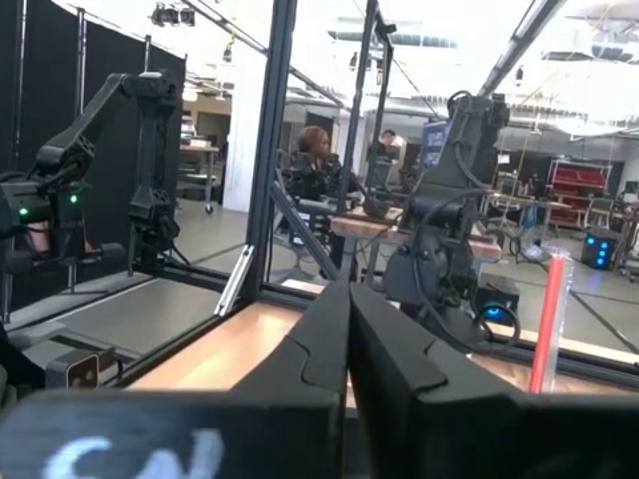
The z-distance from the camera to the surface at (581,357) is 73.5 cm.
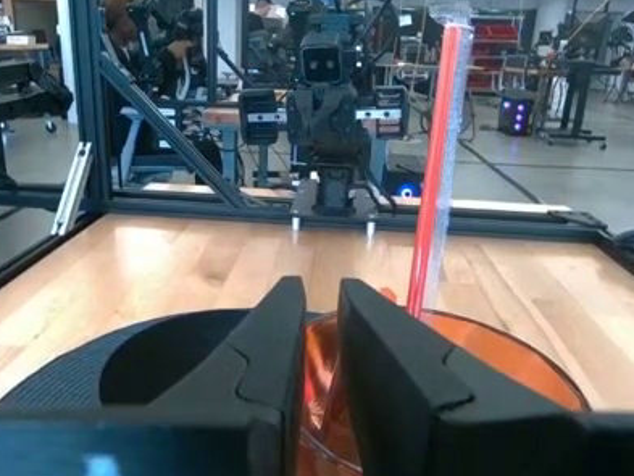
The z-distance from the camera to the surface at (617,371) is 46.3 cm.
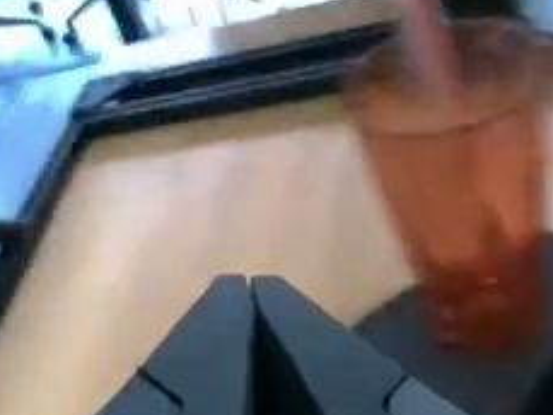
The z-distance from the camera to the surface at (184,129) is 68.4 cm.
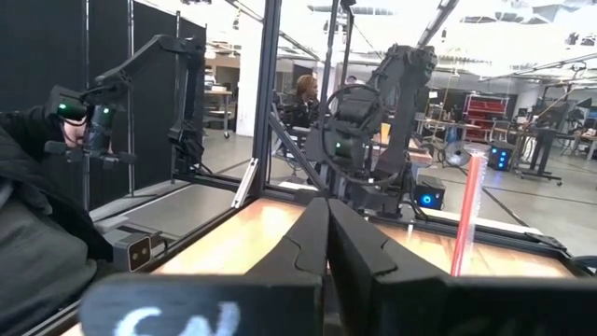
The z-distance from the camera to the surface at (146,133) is 274.1 cm.
